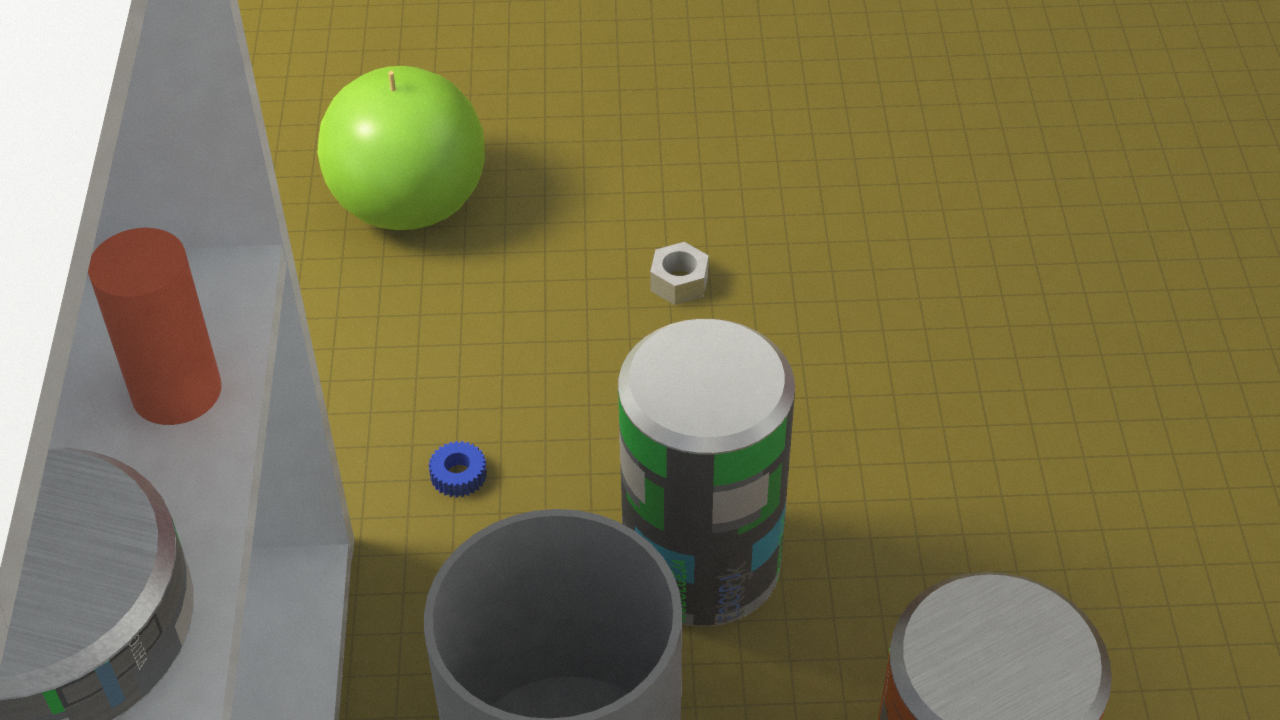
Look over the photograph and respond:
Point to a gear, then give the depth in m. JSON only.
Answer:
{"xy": [461, 479], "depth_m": 0.798}

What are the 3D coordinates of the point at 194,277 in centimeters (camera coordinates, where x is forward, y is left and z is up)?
(63.1, 15.2, 2.8)

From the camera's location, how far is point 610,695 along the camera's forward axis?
0.732 m

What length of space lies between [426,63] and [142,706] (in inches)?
21.38

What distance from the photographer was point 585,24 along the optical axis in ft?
3.339

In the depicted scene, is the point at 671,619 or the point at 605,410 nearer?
the point at 671,619

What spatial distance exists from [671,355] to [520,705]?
155 mm

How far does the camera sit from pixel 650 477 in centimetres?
69.1

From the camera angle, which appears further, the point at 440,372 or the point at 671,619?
the point at 440,372

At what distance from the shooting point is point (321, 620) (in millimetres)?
749

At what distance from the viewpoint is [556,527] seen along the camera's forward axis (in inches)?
26.08

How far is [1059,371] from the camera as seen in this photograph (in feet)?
2.778

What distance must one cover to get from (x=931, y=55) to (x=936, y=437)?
266 millimetres

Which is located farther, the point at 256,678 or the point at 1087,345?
the point at 1087,345

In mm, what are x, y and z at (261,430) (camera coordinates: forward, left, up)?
(591, 121, -23)

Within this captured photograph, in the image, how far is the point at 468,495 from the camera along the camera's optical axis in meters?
0.803

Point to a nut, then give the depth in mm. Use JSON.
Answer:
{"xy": [679, 262], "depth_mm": 887}

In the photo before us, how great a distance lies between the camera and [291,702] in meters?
0.724

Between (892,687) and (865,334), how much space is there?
272mm
